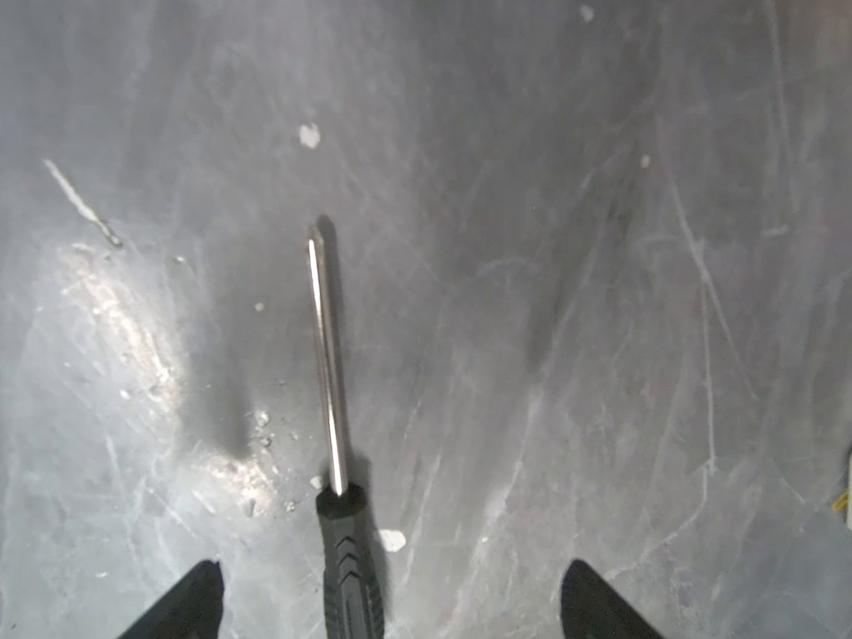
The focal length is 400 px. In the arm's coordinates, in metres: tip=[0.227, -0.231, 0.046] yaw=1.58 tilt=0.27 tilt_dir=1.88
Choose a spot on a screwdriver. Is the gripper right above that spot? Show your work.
Screwdriver: at (336, 446)
Going straight down, the gripper lands at: (370, 500)
Error right in the image ~ -0.009 m
Error up in the image ~ 0.016 m
Image right, in the arm's axes = (cos(yaw), sin(yaw)) = (cos(1.58), sin(1.58)) = (-0.009, 1.000)
Image up, in the arm's axes = (-sin(yaw), cos(yaw)) = (-1.000, -0.009)
Move = error right * image right + error up * image up = -0.009 * (-0.009, 1.000) + 0.016 * (-1.000, -0.009) = (-0.016, -0.009) m
New position = tip + move = (0.227, -0.231) + (-0.016, -0.009) = (0.211, -0.240) m
Length of the move = sqrt((-0.016)**2 + (-0.009)**2) = 0.018 m
Lined up (within 0.02 m)? 0.018 < 0.02, so yes
